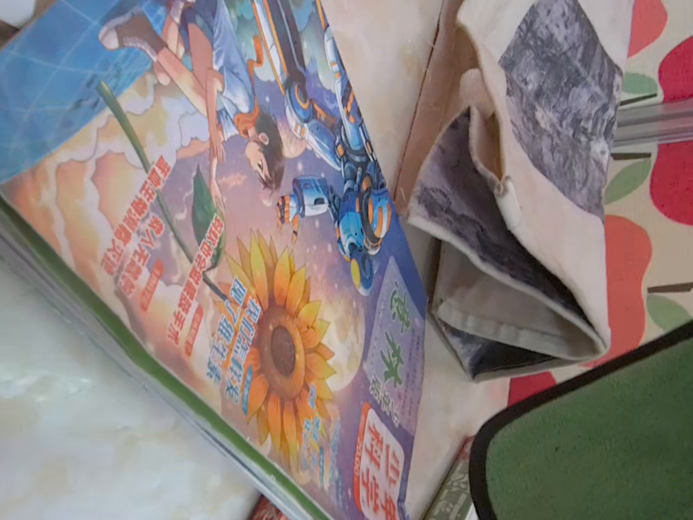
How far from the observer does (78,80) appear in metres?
0.126

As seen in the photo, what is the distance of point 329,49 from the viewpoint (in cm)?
24.8

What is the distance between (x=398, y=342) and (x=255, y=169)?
14.9 centimetres

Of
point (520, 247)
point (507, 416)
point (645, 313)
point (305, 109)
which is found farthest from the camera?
point (645, 313)

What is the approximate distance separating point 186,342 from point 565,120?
41.1 centimetres

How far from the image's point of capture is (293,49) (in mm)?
223

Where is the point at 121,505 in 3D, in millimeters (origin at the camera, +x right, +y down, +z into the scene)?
(-73, 75, 145)

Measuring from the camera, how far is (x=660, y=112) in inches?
28.27

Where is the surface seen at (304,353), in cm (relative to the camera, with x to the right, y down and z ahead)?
(-1.9, 3.7, 20.7)

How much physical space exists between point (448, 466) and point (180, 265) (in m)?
0.368

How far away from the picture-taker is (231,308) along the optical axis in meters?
0.170

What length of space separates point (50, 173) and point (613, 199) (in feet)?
2.439

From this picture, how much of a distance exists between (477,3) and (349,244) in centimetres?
22.7

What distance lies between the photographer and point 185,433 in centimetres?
17.2

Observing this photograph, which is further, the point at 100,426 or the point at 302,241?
the point at 302,241

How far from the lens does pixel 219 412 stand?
15.1 centimetres

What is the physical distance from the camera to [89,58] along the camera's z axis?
0.428 feet

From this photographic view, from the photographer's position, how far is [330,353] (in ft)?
0.750

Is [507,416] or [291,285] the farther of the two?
[507,416]

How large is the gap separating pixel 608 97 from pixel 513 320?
21.7cm

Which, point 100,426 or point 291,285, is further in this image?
point 291,285

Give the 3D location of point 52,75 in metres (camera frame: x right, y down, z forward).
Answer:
(-0.075, -0.044, 0.120)

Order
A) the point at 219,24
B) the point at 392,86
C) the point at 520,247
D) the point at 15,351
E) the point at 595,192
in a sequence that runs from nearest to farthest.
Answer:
the point at 15,351 < the point at 219,24 < the point at 392,86 < the point at 520,247 < the point at 595,192
